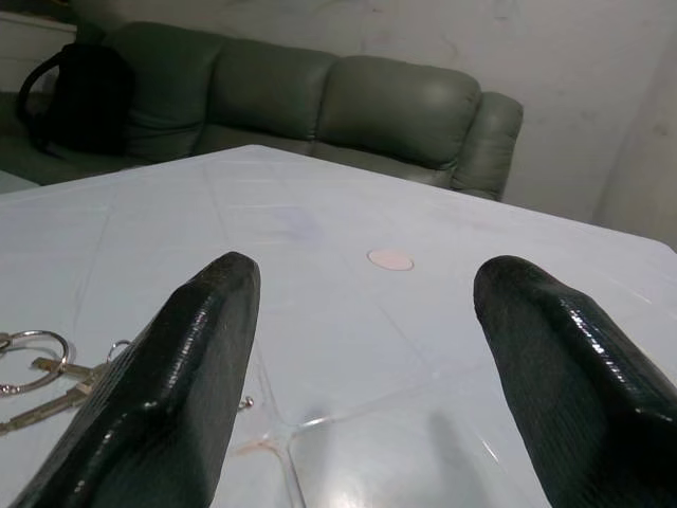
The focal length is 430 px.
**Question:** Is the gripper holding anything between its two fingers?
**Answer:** No, the gripper is open and there is nothing held between its fingers.

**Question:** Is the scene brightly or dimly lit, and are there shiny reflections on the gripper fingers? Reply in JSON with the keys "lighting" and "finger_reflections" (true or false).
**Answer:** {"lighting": "dim", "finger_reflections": true}

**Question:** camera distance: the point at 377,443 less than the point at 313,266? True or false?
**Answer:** True.

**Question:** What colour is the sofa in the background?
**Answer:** The sofa is a dull, greyish green.

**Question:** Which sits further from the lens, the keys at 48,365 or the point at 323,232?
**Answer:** The point at 323,232.

